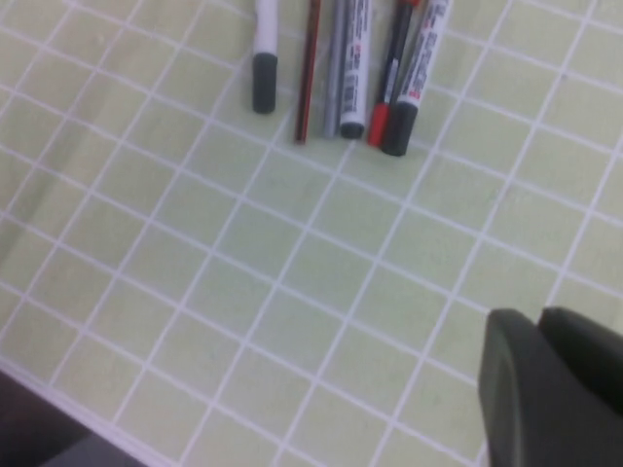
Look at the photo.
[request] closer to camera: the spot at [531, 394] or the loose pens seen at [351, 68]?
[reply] spot at [531, 394]
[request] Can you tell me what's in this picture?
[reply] Several pens and markers lie side by side on a pale green surface with a grid of light lines, with a dark gripper showing at the lower right.
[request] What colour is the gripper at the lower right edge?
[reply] Dark grey or black
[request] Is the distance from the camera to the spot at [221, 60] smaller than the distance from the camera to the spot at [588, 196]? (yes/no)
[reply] no
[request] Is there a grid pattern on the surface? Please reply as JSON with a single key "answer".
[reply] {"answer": "yes"}
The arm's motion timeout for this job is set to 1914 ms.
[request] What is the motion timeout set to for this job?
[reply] 1914 ms
